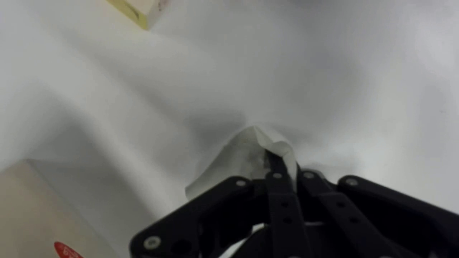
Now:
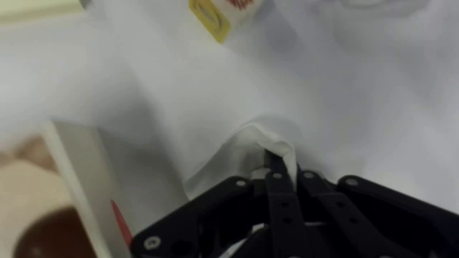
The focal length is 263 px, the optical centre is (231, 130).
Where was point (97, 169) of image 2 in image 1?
[36, 217]
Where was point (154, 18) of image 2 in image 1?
[53, 13]
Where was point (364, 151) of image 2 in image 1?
[331, 114]
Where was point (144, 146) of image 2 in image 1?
[89, 166]
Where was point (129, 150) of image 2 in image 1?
[74, 175]
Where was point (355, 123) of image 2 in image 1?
[319, 86]
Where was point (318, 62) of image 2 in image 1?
[268, 25]
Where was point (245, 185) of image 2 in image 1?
on the gripper
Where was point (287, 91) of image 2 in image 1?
[238, 68]
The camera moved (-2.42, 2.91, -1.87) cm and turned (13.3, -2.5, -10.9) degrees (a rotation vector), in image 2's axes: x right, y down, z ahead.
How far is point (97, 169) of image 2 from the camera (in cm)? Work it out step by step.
Same point in image 1: (36, 217)
Lens distortion: small
Without the rotation = (36, 217) rotated by (-13.3, 2.5, 10.9) degrees = (17, 245)
Parallax in x = 17 - 97 = -80 px
Pixels from centre = 17 - 231 = -214 px
Depth = (focal length * move right - pixels from centre * move ahead) / parallax = (263 * (-2.42) - (-214) * (-1.87)) / (-80) = (-636.46 - 400.18) / (-80) = -1036.64 / (-80) = 13.0 cm
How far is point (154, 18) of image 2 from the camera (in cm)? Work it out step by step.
Same point in image 1: (53, 13)
Lens distortion: small
Without the rotation = (53, 13) rotated by (-13.3, 2.5, 10.9) degrees = (100, 56)
Parallax in x = 100 - 154 = -54 px
Pixels from centre = 100 - 231 = -131 px
Depth = (focal length * move right - pixels from centre * move ahead) / parallax = (263 * (-2.42) - (-131) * (-1.87)) / (-54) = (-636.46 - 244.97) / (-54) = -881.43 / (-54) = 16.3 cm
